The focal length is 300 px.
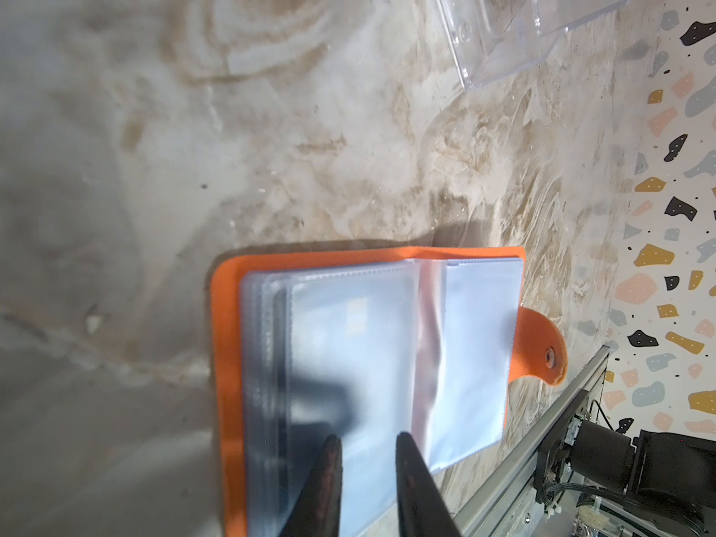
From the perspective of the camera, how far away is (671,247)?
52.6cm

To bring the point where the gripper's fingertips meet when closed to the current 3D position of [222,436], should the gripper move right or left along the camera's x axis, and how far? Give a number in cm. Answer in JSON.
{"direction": "left", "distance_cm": 4.0}

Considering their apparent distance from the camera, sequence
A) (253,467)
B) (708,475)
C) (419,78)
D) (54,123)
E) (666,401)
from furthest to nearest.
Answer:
1. (666,401)
2. (708,475)
3. (419,78)
4. (253,467)
5. (54,123)

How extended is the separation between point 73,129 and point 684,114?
79.8 centimetres

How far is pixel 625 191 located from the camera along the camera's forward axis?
1.557 ft

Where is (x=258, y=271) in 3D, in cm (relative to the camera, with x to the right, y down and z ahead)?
(-2.6, 0.1, 8.1)

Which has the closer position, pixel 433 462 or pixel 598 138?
pixel 433 462

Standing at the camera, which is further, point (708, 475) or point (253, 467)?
point (708, 475)

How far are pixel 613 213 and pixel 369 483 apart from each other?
0.507m

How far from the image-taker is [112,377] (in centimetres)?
6.7

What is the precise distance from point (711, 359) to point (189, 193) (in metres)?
0.800

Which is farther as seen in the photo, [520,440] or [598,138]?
[598,138]

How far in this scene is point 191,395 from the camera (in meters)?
0.078

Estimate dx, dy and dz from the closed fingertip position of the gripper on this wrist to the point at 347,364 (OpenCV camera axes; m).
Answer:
(-0.006, -0.027, 0.002)

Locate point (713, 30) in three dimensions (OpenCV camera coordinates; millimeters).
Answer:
(579, -361, 487)

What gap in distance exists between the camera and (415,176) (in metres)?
0.126

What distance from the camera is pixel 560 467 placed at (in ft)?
1.108

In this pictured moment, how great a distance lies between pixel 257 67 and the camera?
80 mm

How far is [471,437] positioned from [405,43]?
0.542 ft

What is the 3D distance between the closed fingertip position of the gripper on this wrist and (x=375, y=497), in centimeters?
3.2

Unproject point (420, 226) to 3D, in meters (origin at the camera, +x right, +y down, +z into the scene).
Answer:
(0.028, -0.017, 0.131)

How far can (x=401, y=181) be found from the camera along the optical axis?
12.0cm

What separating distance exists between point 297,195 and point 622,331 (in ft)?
2.439

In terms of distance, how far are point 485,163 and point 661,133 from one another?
24.69 inches

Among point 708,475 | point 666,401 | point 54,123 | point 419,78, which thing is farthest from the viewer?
point 666,401

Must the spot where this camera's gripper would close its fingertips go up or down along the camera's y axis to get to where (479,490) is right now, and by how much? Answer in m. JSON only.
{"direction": "down", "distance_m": 0.106}

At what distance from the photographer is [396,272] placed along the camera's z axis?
0.102 m
